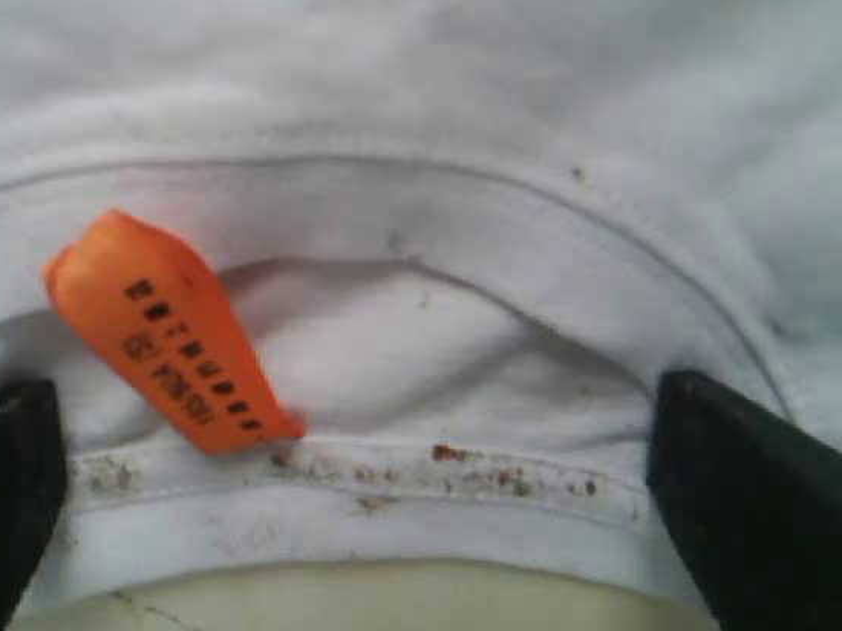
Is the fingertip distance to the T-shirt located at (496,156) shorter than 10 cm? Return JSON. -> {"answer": true}
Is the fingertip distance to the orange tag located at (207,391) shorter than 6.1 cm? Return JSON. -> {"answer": true}
